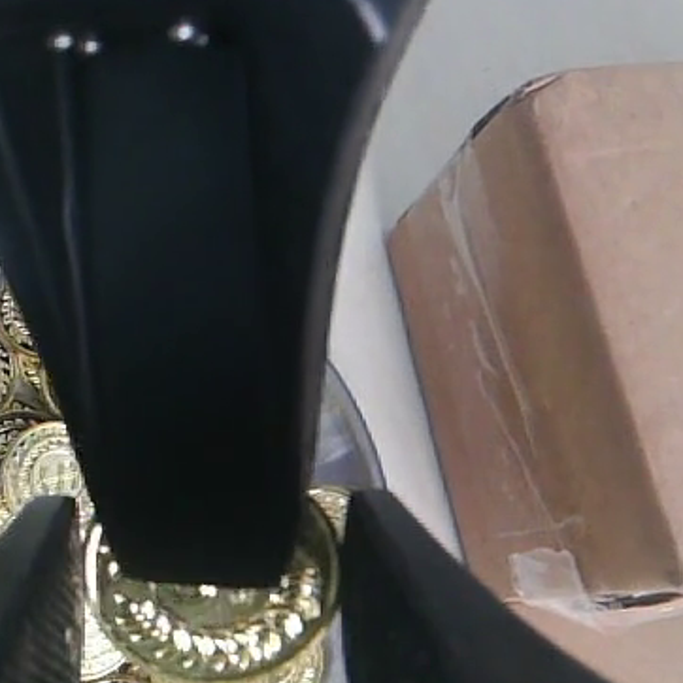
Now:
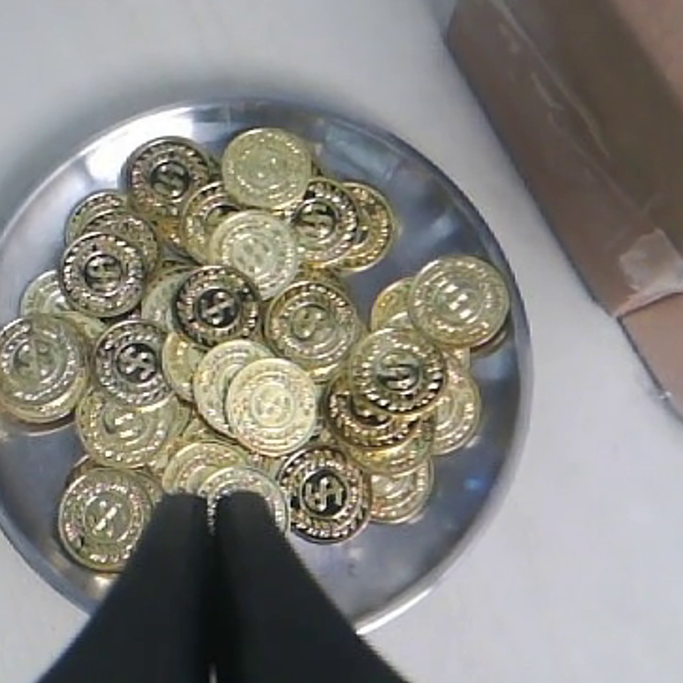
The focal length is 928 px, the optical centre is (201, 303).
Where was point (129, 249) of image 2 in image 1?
out of view
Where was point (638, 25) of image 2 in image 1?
[612, 335]
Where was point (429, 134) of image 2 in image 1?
[344, 339]
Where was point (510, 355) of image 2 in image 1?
hidden
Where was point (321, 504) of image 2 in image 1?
out of view
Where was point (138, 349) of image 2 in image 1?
out of view
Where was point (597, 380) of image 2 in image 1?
hidden
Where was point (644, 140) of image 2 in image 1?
[581, 455]
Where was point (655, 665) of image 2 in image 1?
out of view
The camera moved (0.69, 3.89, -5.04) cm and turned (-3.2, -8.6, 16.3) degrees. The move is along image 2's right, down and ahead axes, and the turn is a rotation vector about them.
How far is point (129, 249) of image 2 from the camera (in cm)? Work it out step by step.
In image 1: out of view, so can't triangulate
Depth by eye ≈ 34.5 cm
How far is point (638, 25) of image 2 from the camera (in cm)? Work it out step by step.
In image 1: (612, 335)
Lens distortion: small
With the camera's turn undone = (612, 335) rotated by (3.2, 8.6, -16.3) degrees = (776, 137)
Shift in x = 776 - 638 = 138 px
Pixels from centre = 776 - 201 = 575 px
Depth = (focal length × move right - pixels from centre × move ahead) / shift = (928 × 0.69 - 575 × (-5.04)) / 138 = (640.32 - (-2898)) / 138 = 3538.32 / 138 = 25.6 cm
